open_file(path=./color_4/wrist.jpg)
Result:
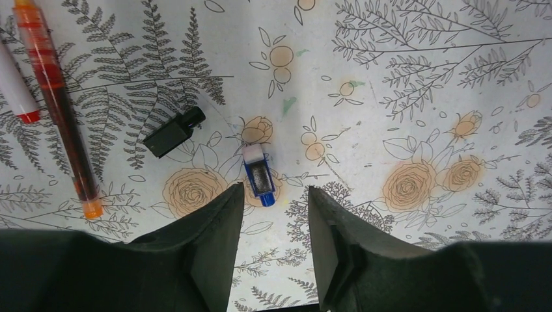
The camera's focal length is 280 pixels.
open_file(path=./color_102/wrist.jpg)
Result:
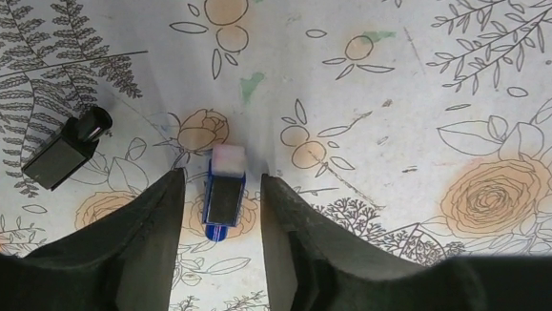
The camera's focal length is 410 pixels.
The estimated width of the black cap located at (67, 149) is fourteen millimetres.
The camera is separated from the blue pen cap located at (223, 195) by one hundred forty-eight millimetres.
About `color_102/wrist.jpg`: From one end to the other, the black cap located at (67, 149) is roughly thirty-five millimetres.
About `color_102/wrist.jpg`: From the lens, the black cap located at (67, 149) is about one hundred thirty-two millimetres away.
